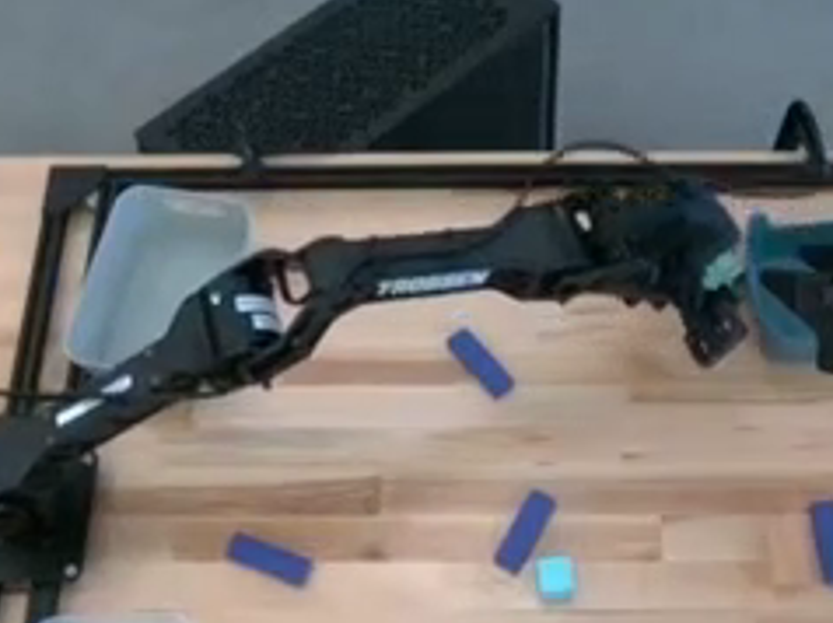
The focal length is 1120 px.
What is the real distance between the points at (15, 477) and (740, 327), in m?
0.614
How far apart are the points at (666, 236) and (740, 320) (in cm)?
12.4
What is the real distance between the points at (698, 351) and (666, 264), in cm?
8.7
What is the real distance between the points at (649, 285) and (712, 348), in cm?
8.0
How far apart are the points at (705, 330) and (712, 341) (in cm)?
1.2
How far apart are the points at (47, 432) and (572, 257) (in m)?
0.444
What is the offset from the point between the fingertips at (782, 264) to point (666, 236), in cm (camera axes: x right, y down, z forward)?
-7.3, -2.8, 8.3
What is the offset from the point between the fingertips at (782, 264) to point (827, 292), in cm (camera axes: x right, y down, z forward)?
-0.1, 2.5, -12.0
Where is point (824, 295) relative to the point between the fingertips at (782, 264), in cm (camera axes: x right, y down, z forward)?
-0.3, 2.7, -12.0
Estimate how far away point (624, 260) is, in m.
0.895
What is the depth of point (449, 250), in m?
0.858
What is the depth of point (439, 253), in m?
0.854
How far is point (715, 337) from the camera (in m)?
0.979
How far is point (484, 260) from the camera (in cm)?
86.3
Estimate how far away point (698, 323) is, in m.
0.993
